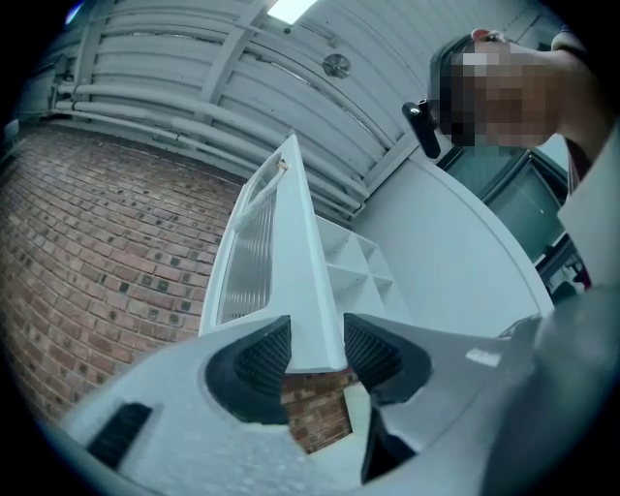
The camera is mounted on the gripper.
From the viewpoint of this photo, the spot at pixel (x=429, y=216) is 42 in away.
The estimated depth of the spot at pixel (x=193, y=162) from the camera is 35 in.
The spot at pixel (x=319, y=164) sits 45 in from the camera.
The estimated depth of the spot at pixel (x=188, y=320) from the camera is 16 in.
The spot at pixel (x=328, y=119) has a depth from the camera of 46 in.
The distance between the lens and the spot at pixel (x=238, y=139) is 35 in.
Relative to the camera, the spot at pixel (x=366, y=226) sits at a depth of 66 in.
